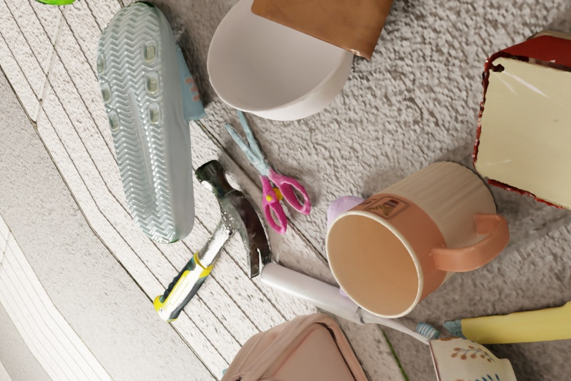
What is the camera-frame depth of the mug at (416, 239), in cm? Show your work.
Opposite edges: (334, 278), (493, 196)
Actual span across the view ≈ 12.8 cm
Apparent span = √((493 − 334)² + (278 − 196)²) = 179 px
Focal length ≈ 630 px
Distance from the camera = focal length × actual span ÷ apparent span = 630 × 12.8 ÷ 179 = 45.1 cm
